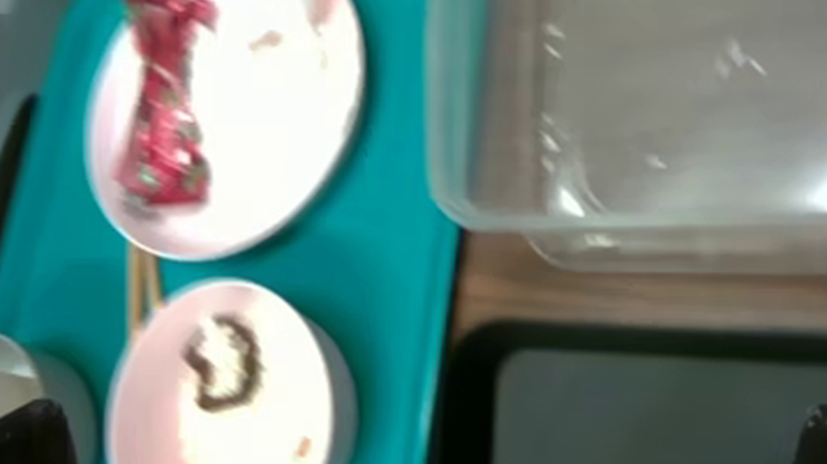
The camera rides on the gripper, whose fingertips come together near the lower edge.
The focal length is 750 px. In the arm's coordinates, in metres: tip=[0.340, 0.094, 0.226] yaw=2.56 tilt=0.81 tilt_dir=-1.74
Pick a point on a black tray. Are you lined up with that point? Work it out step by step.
Black tray: at (617, 428)
Going straight down, the gripper lands at: (659, 411)
Error right in the picture: about -0.016 m
Error up in the picture: about -0.006 m
Picture right, in the arm's axes = (cos(yaw), sin(yaw)) = (cos(2.56), sin(2.56)) = (-0.836, 0.549)
Picture up, in the arm's axes = (-sin(yaw), cos(yaw)) = (-0.549, -0.836)
Move = error right * picture right + error up * picture up = -0.016 * (-0.836, 0.549) + (-0.006) * (-0.549, -0.836) = (0.017, -0.004) m
Goal = tip + move = (0.340, 0.094) + (0.017, -0.004) = (0.357, 0.090) m
Distance to move = sqrt(0.017^2 + (-0.004)^2) = 0.017 m
Lined up (within 0.02 m)? 0.017 < 0.02, so yes
